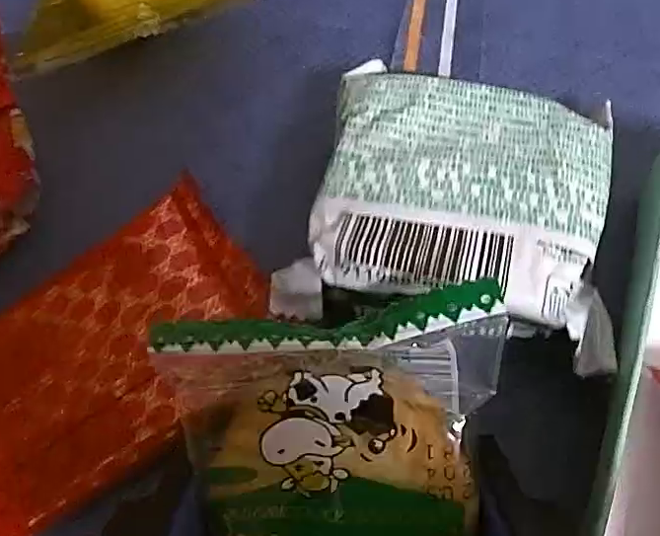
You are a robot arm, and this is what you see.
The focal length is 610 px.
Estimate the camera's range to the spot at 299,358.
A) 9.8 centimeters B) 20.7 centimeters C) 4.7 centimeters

A

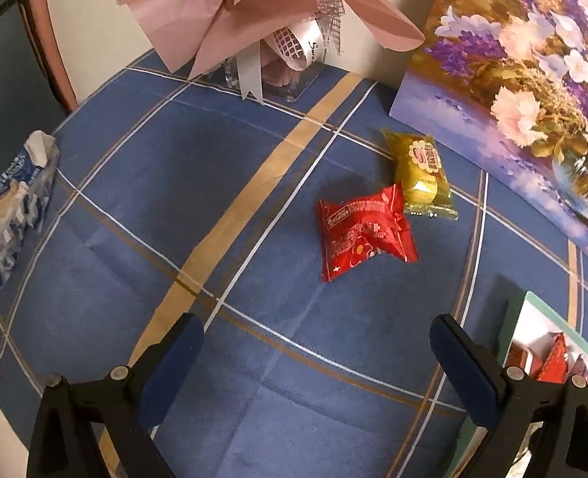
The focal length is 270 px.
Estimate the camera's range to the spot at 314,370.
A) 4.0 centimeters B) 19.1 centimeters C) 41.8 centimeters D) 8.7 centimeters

B

